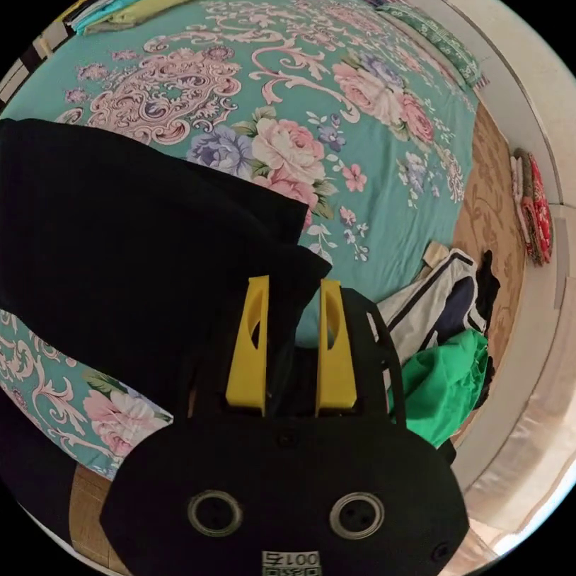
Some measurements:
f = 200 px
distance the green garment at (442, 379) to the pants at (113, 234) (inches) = 16
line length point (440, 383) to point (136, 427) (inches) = 16
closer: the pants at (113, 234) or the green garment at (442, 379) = pants
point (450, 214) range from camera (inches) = 12
